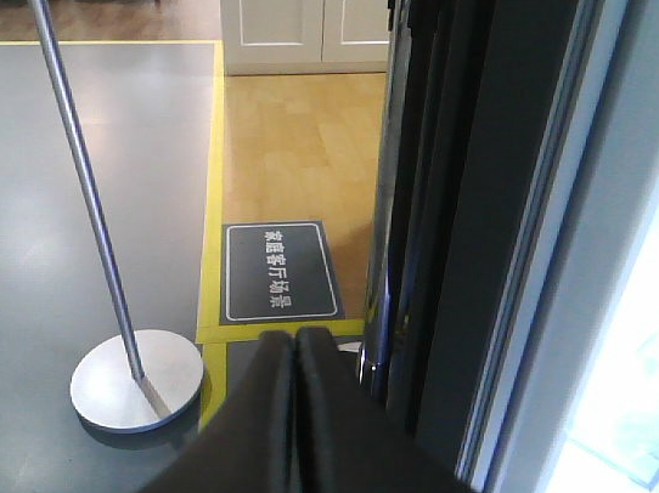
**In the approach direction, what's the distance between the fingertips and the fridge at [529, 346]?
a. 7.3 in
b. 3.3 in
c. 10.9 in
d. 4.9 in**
a. 7.3 in

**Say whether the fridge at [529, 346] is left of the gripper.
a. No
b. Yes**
a. No

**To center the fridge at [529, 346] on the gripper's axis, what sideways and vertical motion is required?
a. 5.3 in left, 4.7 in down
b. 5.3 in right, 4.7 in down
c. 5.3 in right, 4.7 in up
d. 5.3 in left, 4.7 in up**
b. 5.3 in right, 4.7 in down

